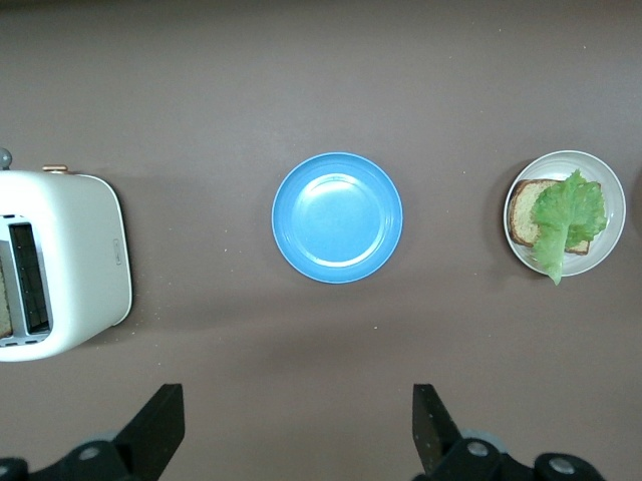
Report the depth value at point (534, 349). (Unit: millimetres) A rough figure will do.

653 mm

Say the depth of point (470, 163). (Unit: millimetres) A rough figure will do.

615 mm

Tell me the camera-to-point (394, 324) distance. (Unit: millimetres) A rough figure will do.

636 mm

